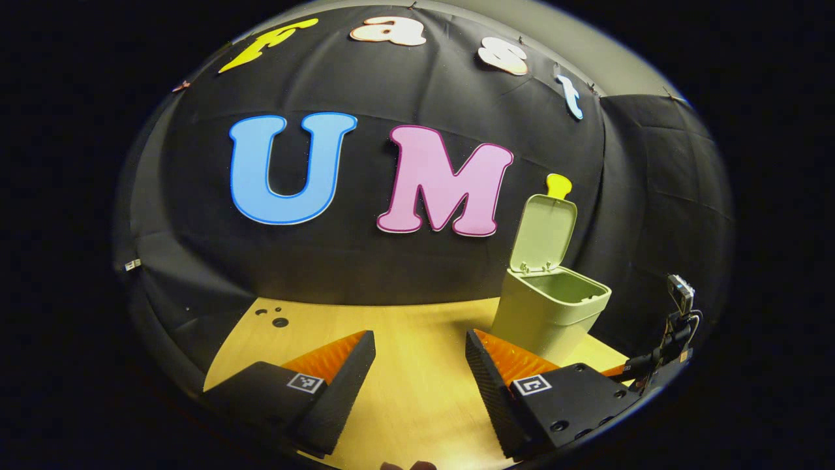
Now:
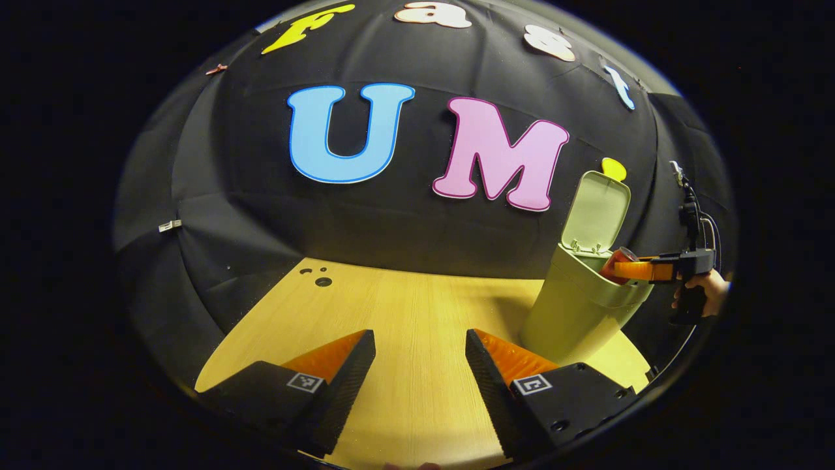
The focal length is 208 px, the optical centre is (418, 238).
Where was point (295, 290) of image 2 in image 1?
[254, 330]
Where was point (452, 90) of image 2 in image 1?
[395, 117]
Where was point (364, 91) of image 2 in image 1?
[305, 122]
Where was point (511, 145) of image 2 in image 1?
[455, 173]
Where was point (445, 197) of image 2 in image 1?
[390, 233]
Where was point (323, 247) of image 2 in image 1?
[274, 288]
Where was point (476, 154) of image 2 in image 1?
[419, 186]
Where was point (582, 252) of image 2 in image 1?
[533, 273]
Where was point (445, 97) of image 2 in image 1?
[388, 126]
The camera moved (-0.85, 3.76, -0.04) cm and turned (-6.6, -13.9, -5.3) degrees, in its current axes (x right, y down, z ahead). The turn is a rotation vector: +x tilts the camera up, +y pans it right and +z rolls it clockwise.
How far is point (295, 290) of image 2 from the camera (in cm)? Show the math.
Match in image 1: (254, 330)
Lens distortion: too large to triangulate
Depth by eye ≈ 51.9 cm
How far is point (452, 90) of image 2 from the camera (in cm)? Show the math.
Match in image 1: (395, 117)
Lens distortion: too large to triangulate
Depth by eye ≈ 37.4 cm
